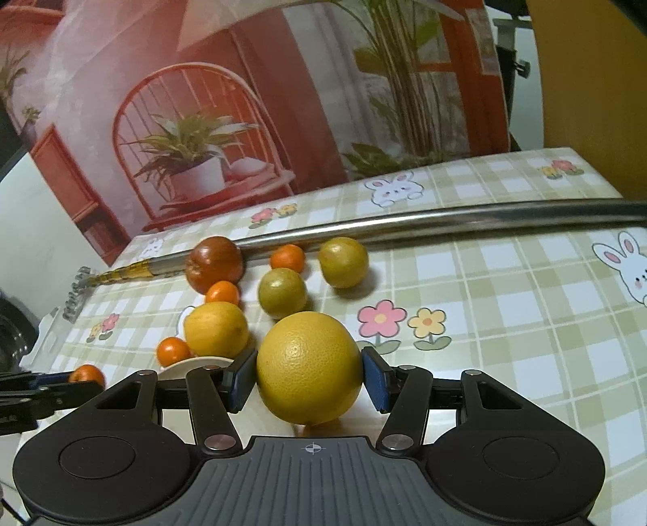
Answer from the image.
- 7 cm: is the large yellow citrus located at column 308, row 362 wider than that?
= no
